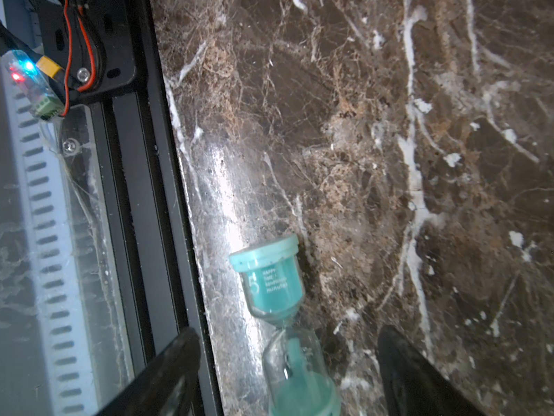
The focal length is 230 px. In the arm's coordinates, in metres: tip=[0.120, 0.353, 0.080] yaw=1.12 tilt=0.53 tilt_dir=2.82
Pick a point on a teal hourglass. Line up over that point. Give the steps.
Teal hourglass: at (273, 284)
Where the gripper would land: (294, 306)
Offset right in the image ≈ -0.012 m
Offset up in the image ≈ 0.013 m
Image right, in the arm's axes = (cos(yaw), sin(yaw)) = (cos(1.12), sin(1.12)) = (0.436, 0.900)
Image up, in the arm's axes = (-sin(yaw), cos(yaw)) = (-0.900, 0.436)
Move = offset right × image right + offset up × image up = -0.012 × (0.436, 0.900) + 0.013 × (-0.900, 0.436) = (-0.017, -0.005) m
New position = tip + move = (0.120, 0.353) + (-0.017, -0.005) = (0.103, 0.348) m
Distance to move = √((-0.017)² + (-0.005)²) = 0.018 m
Lined up already (within 0.02 m)? 0.018 < 0.02, so yes
